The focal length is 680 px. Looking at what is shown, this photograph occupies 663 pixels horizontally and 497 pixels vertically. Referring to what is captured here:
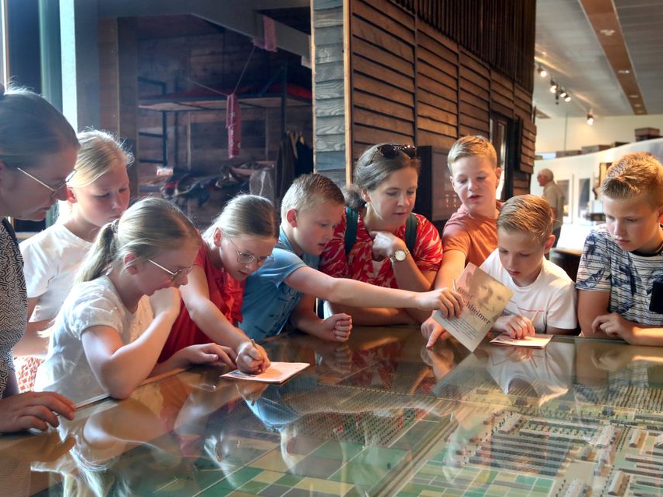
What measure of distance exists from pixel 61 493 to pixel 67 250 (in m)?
1.44

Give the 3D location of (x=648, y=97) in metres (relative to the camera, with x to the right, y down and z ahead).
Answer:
(8.22, -3.91, 17.54)

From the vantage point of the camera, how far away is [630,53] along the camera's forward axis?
11969mm

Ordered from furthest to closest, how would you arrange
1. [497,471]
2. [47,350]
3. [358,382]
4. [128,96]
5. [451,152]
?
[128,96], [451,152], [47,350], [358,382], [497,471]

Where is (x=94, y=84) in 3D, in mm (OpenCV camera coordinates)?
(-1374, -951, 3934)

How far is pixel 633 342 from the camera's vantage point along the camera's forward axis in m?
2.12

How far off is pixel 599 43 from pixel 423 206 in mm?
7767

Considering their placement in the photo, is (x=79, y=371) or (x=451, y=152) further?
(x=451, y=152)

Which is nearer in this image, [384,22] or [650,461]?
[650,461]

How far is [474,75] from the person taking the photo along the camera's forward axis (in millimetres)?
7535

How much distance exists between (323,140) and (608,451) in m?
3.20

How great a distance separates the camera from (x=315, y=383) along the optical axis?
5.38 feet

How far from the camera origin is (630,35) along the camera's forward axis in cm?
1056

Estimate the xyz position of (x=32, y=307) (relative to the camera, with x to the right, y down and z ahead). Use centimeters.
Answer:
(-97, 19, 220)

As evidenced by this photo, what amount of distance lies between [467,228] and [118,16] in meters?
2.90

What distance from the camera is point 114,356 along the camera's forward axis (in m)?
1.54

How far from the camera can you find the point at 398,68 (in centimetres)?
507

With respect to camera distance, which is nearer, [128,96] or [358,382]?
[358,382]

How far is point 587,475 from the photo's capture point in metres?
1.04

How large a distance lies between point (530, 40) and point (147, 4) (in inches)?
268

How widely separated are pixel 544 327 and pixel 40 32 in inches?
111

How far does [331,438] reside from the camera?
4.02 feet

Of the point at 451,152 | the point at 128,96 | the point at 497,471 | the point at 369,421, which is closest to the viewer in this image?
the point at 497,471
